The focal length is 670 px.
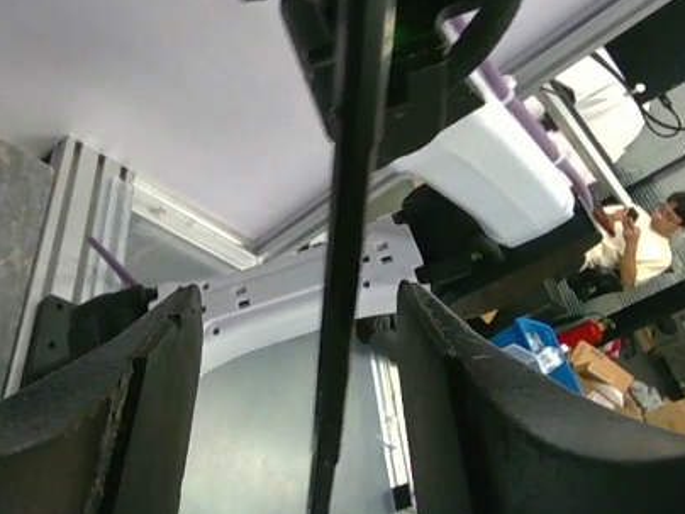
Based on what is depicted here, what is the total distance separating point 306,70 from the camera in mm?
254

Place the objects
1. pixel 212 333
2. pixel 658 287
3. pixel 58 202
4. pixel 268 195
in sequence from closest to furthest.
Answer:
1. pixel 212 333
2. pixel 58 202
3. pixel 268 195
4. pixel 658 287

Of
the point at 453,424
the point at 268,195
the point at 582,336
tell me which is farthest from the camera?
the point at 582,336

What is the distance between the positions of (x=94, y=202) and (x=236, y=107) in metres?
0.183

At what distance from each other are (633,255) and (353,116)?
3.822 m

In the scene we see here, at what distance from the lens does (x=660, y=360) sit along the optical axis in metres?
4.975

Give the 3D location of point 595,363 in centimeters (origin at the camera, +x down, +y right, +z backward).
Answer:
(43.5, 104.0, -282.2)

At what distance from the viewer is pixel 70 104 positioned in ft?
2.203

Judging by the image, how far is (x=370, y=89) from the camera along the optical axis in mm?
102

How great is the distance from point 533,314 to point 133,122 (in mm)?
2681

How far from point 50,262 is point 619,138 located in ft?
2.527

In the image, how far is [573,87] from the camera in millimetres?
902

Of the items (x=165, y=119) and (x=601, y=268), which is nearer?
(x=165, y=119)

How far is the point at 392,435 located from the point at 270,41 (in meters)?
0.543

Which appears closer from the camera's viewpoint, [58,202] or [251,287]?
[251,287]

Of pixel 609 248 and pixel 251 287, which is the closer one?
pixel 251 287

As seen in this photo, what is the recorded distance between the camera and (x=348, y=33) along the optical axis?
97 millimetres

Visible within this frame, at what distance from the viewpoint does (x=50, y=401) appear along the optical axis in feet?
0.272

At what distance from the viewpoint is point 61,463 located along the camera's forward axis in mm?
64

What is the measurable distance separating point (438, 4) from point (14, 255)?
494 millimetres

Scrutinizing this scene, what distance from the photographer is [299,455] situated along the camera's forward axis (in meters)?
0.758

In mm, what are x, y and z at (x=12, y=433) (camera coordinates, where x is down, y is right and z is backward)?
(19, -35, -69)

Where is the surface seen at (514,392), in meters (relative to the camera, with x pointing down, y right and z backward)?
(0.017, 0.022, -0.088)
